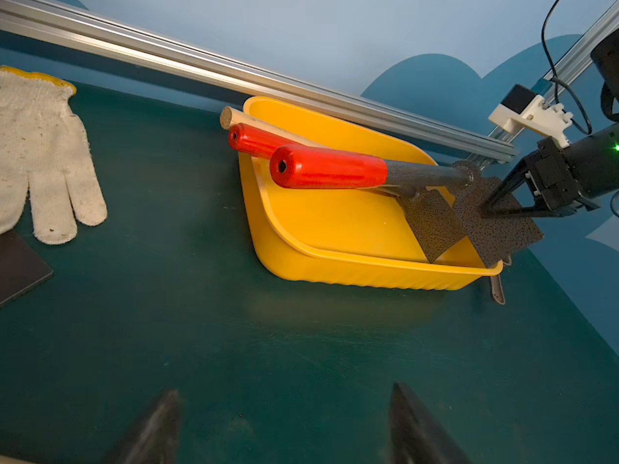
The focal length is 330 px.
- Along the image's horizontal axis, which side of the jaws does the yellow storage box located at <327, 235> fall on?
- right
- What lateral direction in this image must the wooden handle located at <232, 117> travel to become aligned with the gripper?
- right
- which direction does the white work glove have to move sideways to be centered in the pic?
- right
